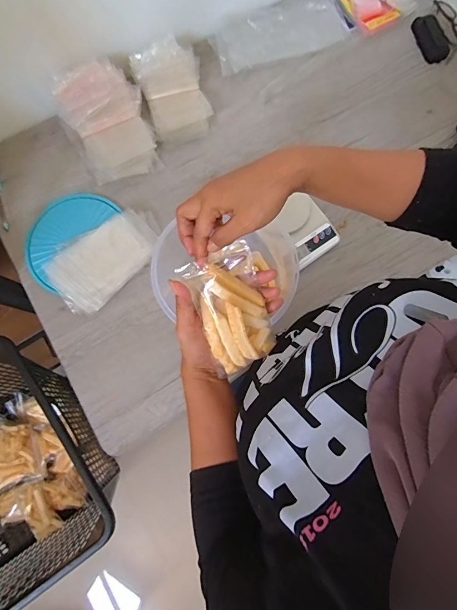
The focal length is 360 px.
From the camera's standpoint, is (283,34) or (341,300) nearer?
(341,300)

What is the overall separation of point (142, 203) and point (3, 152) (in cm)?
31.8

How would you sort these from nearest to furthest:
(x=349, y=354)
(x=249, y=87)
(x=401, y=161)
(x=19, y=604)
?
(x=349, y=354)
(x=401, y=161)
(x=19, y=604)
(x=249, y=87)

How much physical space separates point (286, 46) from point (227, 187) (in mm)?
658

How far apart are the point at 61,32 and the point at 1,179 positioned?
0.992 feet

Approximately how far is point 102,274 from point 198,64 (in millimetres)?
507

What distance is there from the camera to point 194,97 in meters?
0.73

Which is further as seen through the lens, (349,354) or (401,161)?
(401,161)

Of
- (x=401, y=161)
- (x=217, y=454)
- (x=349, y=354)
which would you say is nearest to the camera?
(x=349, y=354)

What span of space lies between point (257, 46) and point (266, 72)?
0.198 feet

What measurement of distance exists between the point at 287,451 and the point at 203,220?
22.8 centimetres

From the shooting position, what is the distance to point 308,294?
72.0 centimetres

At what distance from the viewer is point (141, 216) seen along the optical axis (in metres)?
0.71

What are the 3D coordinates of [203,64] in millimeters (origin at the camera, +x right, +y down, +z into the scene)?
(-54, -528, 783)

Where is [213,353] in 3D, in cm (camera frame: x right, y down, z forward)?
(-1.7, 5.7, 41.9)

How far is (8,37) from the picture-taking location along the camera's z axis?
0.61 metres

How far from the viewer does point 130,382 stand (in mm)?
673

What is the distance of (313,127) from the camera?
2.567 ft

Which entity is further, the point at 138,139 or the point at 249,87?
the point at 249,87

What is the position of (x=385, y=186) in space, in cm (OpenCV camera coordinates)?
(15.3, -11.6, 34.8)

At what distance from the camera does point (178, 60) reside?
69.4cm

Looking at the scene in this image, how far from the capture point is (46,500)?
84.8 centimetres

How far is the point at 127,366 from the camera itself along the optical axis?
2.220ft
